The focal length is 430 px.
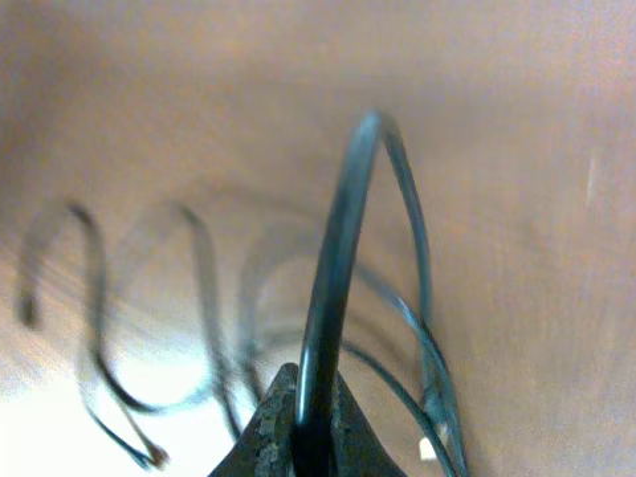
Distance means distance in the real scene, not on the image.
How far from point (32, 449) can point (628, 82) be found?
540mm

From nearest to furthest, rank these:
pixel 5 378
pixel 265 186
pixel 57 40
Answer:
pixel 265 186, pixel 5 378, pixel 57 40

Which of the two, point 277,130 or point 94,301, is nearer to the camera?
point 277,130

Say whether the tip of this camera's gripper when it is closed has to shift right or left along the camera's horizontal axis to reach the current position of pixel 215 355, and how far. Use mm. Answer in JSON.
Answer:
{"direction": "left", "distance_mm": 73}

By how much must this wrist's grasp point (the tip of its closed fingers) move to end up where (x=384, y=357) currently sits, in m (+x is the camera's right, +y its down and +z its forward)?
(0.039, 0.033, 0.150)

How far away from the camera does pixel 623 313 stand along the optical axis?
19.3 cm

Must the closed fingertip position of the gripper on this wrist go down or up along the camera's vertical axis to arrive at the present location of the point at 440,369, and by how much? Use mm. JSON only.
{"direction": "down", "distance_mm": 35}

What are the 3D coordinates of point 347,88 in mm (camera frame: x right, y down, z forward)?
(20, -100, 284)

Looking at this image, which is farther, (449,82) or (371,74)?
(371,74)

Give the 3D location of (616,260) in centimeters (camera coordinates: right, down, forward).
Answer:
(13.7, 1.0, 19.7)

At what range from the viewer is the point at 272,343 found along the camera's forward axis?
285 millimetres

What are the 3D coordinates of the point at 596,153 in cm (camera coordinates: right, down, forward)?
(13.5, -4.1, 20.7)

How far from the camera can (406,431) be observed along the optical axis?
23.3cm

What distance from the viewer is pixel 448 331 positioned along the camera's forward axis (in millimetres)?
230

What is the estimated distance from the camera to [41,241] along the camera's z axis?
17.73 inches

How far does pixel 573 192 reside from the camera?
210mm

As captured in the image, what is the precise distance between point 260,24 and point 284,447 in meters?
0.339

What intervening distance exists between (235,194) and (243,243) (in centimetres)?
3.9

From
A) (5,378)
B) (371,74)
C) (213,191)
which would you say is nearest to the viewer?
(371,74)

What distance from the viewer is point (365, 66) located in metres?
0.280

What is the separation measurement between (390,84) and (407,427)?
0.202m

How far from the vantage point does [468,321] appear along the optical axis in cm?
22.6

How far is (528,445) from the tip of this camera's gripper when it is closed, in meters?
0.161

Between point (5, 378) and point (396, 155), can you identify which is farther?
point (5, 378)

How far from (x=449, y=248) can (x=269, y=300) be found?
0.124m

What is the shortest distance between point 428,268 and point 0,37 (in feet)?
2.221

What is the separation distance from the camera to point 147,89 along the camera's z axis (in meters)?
0.395
